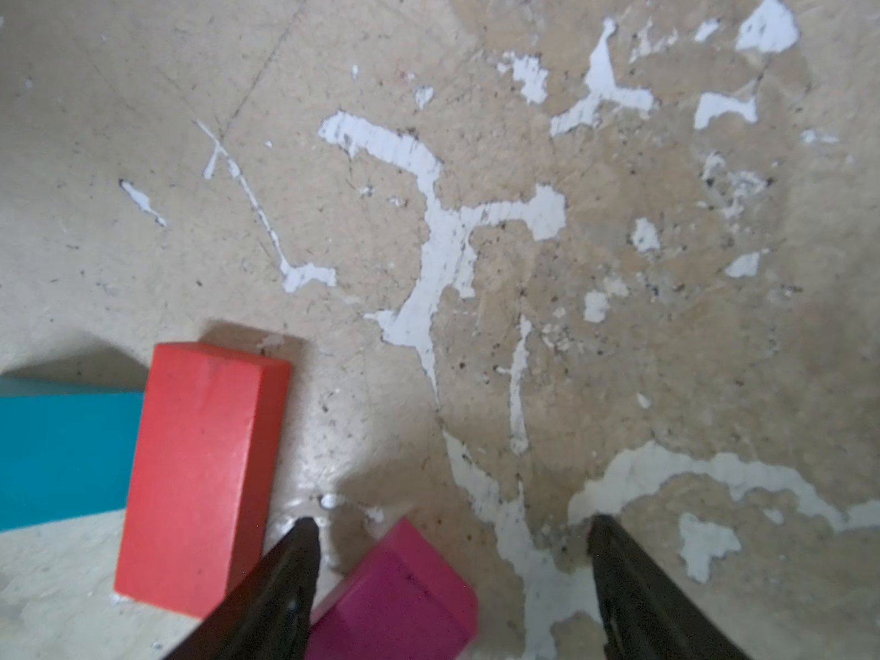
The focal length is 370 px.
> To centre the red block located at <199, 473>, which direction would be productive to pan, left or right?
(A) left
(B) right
A
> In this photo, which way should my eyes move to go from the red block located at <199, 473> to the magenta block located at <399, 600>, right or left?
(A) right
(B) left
A
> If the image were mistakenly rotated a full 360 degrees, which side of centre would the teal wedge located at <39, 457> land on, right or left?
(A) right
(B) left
B
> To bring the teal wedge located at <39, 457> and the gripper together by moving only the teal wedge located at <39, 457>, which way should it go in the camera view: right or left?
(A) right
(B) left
A
